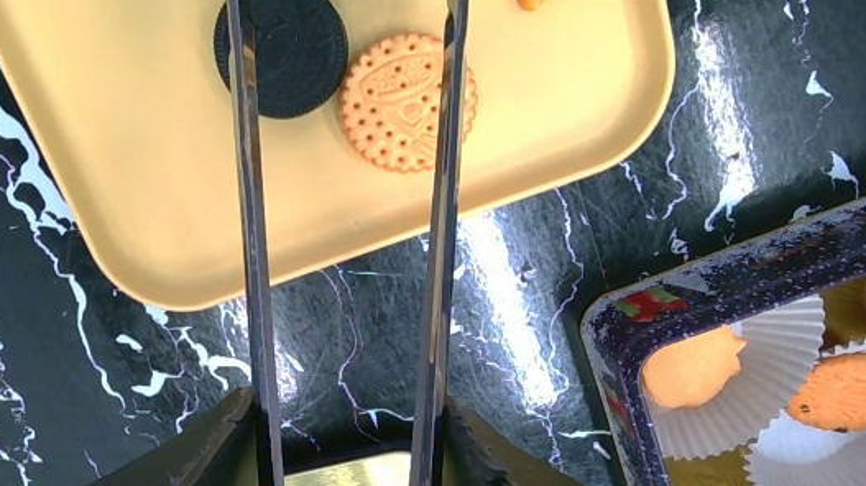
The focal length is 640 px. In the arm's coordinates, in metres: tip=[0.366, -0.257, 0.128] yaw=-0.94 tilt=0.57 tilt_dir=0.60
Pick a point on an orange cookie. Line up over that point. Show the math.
Orange cookie: pixel (391, 87)
Where the gripper would land: (348, 287)
Error right in the picture ≈ 0.014 m
Error up in the picture ≈ 0.075 m
Picture right, in the arm's axes = (cos(yaw), sin(yaw)) = (cos(-0.94), sin(-0.94)) = (0.590, -0.808)
Picture up, in the arm's axes = (-sin(yaw), cos(yaw)) = (0.808, 0.590)
Move = error right × picture right + error up × picture up = 0.014 × (0.590, -0.808) + 0.075 × (0.808, 0.590) = (0.069, 0.033) m
Goal = tip + move = (0.366, -0.257) + (0.069, 0.033) = (0.435, -0.224) m
Length of the move = √(0.069² + 0.033²) = 0.076 m
Lined up before the move (within 0.02 m)? 0.076 ≥ 0.02, so no
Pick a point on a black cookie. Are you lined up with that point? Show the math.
Black cookie: pixel (299, 30)
Where the gripper would land: (348, 287)
Error right in the picture ≈ -0.017 m
Error up in the picture ≈ 0.093 m
Picture right, in the arm's axes = (cos(yaw), sin(yaw)) = (cos(-0.94), sin(-0.94)) = (0.590, -0.808)
Picture up, in the arm's axes = (-sin(yaw), cos(yaw)) = (0.808, 0.590)
Move = error right × picture right + error up × picture up = -0.017 × (0.590, -0.808) + 0.093 × (0.808, 0.590) = (0.065, 0.069) m
Goal = tip + move = (0.366, -0.257) + (0.065, 0.069) = (0.431, -0.188) m
Length of the move = √(0.065² + 0.069²) = 0.095 m
Lined up (within 0.02 m)? 0.095 ≥ 0.02, so no
